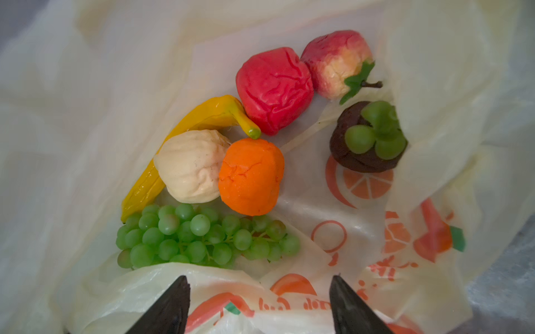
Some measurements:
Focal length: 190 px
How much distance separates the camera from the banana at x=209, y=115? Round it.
20 centimeters

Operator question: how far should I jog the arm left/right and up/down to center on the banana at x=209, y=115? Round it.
left: 6 centimeters / up: 5 centimeters

